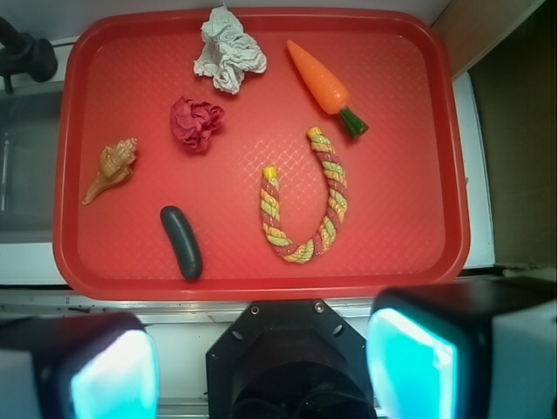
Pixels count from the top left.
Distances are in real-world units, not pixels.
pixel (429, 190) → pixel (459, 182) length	1.2 in
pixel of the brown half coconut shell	not in frame
